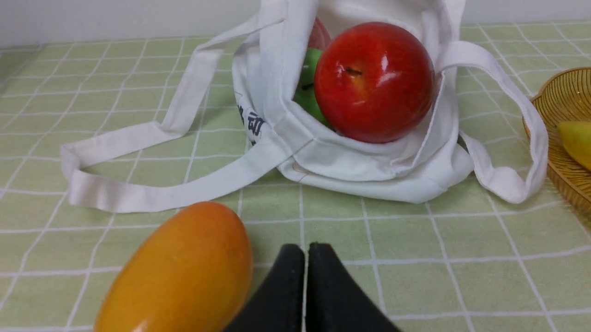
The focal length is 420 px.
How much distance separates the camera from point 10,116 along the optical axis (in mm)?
418

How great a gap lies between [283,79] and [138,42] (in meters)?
0.330

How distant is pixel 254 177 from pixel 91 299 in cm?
13.3

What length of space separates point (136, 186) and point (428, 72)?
0.771ft

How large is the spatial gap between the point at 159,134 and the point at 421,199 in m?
0.242

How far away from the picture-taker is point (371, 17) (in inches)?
16.03

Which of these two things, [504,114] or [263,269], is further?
[504,114]

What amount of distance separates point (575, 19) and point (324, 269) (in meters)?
0.634

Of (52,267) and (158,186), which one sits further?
(158,186)

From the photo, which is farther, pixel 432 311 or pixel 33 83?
pixel 33 83

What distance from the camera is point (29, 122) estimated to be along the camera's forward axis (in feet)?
1.343

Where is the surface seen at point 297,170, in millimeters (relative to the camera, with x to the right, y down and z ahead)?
(0, 0, 300)

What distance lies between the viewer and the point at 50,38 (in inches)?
21.26

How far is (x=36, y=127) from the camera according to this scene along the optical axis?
404 mm

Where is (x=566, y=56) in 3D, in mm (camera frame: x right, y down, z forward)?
(308, -132, 478)

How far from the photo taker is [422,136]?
0.294m

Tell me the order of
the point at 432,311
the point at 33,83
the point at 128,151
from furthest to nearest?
the point at 33,83, the point at 128,151, the point at 432,311

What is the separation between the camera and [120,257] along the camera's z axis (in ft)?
0.939

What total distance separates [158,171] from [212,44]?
11.9 centimetres

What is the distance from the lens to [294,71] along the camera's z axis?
0.291 meters

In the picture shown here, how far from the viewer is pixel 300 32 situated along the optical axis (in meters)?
0.318

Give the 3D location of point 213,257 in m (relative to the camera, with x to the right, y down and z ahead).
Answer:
(-0.045, 0.046, 0.222)

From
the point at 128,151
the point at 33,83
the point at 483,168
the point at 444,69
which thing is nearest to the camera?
the point at 444,69
